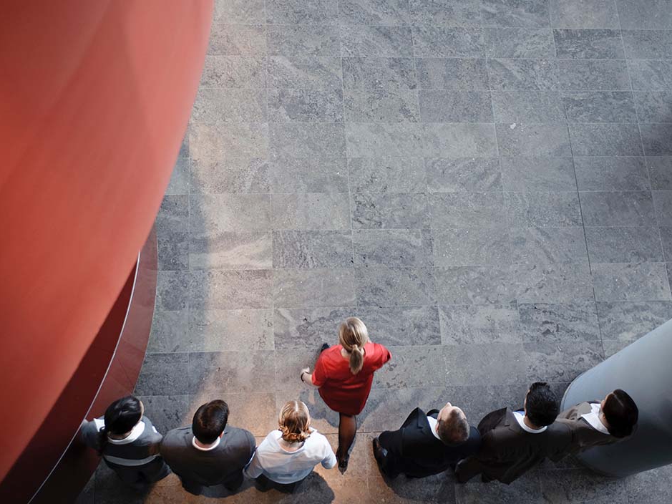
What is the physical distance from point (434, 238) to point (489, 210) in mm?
733

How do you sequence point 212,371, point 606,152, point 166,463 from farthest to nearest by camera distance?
point 606,152 → point 212,371 → point 166,463

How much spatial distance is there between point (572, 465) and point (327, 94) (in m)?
4.74

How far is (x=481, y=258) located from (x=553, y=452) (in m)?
2.30

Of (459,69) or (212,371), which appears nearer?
(212,371)

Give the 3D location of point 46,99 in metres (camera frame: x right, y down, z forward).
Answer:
(-0.55, -0.29, 1.21)

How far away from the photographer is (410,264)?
6.64m

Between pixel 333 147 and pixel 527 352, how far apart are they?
305 centimetres

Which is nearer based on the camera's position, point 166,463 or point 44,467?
point 44,467

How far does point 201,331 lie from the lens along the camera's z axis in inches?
245

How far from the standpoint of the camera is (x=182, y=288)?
6367 mm

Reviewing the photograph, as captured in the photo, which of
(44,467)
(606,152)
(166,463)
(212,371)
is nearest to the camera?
(44,467)

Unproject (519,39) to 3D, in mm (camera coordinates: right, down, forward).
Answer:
(2257, -2622, 7659)

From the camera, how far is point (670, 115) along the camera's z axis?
24.7ft

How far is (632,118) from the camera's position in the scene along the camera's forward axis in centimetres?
747

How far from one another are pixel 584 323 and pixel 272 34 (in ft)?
15.8

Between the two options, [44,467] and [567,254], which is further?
[567,254]

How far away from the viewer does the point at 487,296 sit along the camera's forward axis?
6611 millimetres

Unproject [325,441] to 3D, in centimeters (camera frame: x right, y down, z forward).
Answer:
(-8, 152, 501)

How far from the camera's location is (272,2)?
7502mm

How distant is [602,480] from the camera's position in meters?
6.11

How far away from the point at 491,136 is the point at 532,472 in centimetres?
368

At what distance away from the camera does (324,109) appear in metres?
7.13
